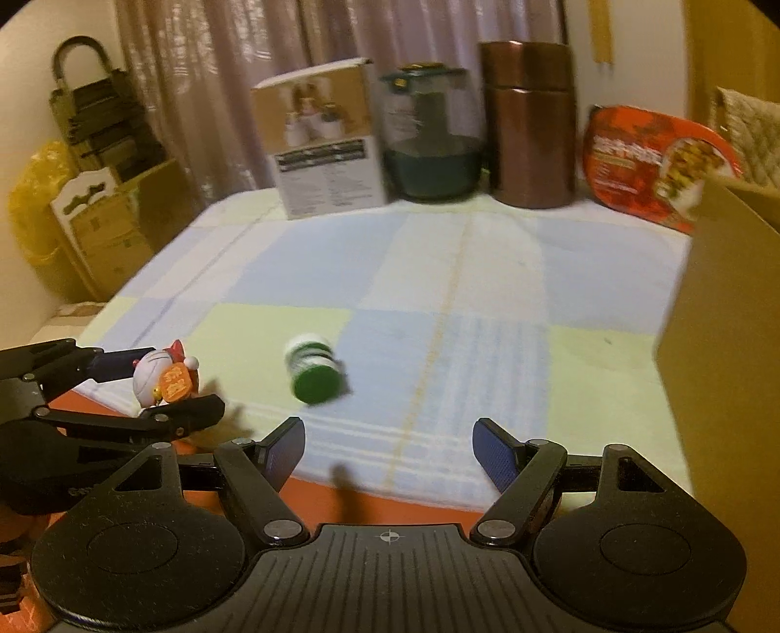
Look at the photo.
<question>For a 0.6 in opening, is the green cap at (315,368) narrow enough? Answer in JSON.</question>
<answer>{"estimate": false}</answer>
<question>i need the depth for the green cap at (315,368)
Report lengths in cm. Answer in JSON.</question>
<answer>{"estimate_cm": 20.6}</answer>
